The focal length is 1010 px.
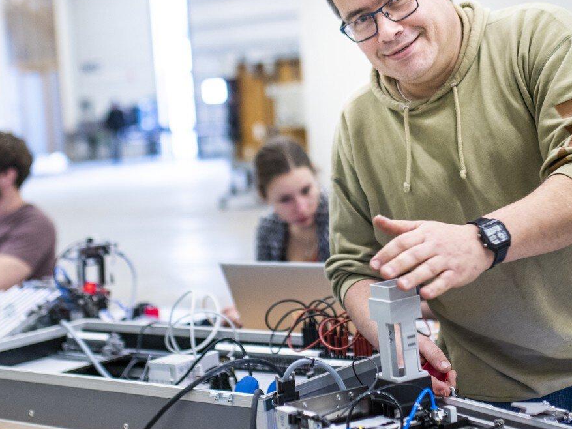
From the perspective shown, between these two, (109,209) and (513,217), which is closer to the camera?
(513,217)

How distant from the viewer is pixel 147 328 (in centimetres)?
224

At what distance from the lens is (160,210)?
10319mm

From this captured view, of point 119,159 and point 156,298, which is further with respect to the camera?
point 119,159

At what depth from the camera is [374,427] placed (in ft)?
4.14

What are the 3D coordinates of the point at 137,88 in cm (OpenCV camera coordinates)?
(-250, -213, 1702)

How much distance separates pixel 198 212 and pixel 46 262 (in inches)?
253

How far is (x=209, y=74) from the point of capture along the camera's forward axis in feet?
50.4

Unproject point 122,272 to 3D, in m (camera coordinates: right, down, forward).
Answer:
(-1.10, 0.39, 6.92)

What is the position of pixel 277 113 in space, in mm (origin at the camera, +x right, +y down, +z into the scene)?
(-87, -1063, 10583)

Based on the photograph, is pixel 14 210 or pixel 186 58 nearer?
pixel 14 210

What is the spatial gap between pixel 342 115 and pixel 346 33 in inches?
6.4

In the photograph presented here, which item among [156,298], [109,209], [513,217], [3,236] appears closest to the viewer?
[513,217]

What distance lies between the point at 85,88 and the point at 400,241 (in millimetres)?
17086

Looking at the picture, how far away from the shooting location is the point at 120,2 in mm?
16650

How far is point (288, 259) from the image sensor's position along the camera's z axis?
3136mm

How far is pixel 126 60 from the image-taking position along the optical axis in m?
16.9

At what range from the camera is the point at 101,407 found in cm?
191

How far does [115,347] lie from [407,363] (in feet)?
3.51

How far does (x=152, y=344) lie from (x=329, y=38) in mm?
5940

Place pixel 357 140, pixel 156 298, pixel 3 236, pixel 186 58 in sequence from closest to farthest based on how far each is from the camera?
pixel 357 140, pixel 3 236, pixel 156 298, pixel 186 58

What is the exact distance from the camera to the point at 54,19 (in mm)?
17621

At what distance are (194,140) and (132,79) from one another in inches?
57.4
